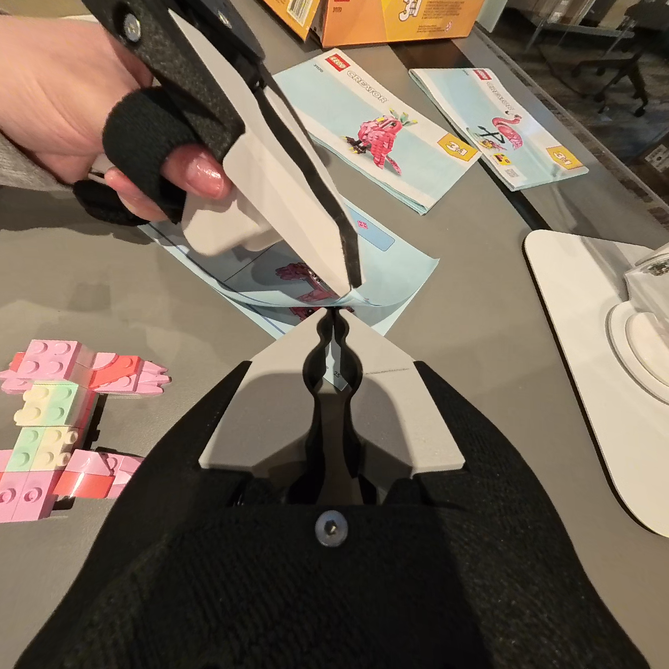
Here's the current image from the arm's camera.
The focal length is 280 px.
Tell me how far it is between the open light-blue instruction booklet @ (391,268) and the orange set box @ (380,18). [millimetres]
330
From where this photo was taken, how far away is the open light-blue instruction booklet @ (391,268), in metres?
0.20
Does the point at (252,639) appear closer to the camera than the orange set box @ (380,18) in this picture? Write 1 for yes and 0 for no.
1
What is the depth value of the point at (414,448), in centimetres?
7
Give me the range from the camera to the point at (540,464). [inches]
6
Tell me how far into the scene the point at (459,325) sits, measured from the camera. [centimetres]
19
